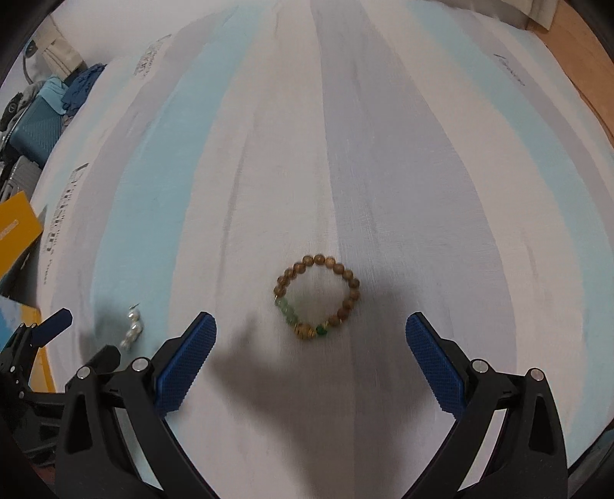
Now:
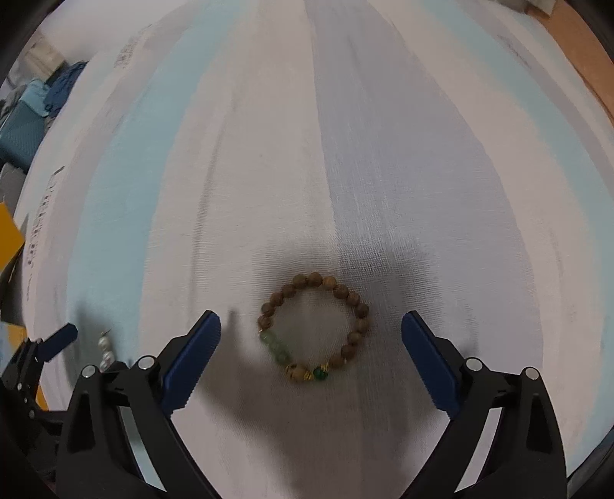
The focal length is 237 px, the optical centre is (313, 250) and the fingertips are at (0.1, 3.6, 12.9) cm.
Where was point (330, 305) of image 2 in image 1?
[330, 278]
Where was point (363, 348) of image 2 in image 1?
[354, 312]
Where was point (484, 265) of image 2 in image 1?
[459, 256]
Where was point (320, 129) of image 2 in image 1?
[326, 145]
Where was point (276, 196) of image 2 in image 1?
[290, 197]
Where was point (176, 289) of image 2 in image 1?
[206, 268]
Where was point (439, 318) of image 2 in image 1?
[417, 295]
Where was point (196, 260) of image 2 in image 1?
[225, 244]
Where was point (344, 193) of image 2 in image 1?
[343, 195]
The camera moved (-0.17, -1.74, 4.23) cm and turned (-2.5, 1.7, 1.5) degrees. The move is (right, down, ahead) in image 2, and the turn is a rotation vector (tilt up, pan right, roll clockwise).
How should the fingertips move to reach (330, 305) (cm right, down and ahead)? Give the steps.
Match in image 1: (330, 278)
Lens distortion: small
With the camera's turn undone = (330, 278) rotated by (2.5, -1.7, -1.5) degrees = (323, 267)
Parallax in y = 267 - 305 = -38 px
Pixels from centre = 267 - 250 = 17 px
Depth = (focal length * move down - pixels from centre * move ahead) / parallax = (237 * (-1.74) - 17 * 4.23) / (-38) = (-412.38 - 71.91) / (-38) = -484.29 / (-38) = 12.7 cm
Right of the camera = (x - centre x) * depth / focal length = (330 - 313) * 12.7 / 237 = 0.9 cm
Down from the camera = (y - centre y) * depth / focal length = (305 - 250) * 12.7 / 237 = 2.9 cm
Offset = (right, down, depth) - fingertips = (0.9, 2.9, 12.7) - (0.1, 3.6, 12.9) = (0.8, -0.7, -0.2) cm
Is that point where the fingertips would close? yes
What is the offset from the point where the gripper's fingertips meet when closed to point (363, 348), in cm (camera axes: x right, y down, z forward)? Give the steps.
Match in image 1: (354, 312)
Lens distortion: too large to triangulate
Estimated depth: about 12.0 cm
Right of the camera: about 2.7 cm
Down from the camera: about 5.4 cm
Offset = (right, down, depth) - fingertips = (2.7, 5.4, 12.0) - (0.1, 3.6, 12.9) = (2.6, 1.8, -0.9) cm
Is that point where the fingertips would close? maybe
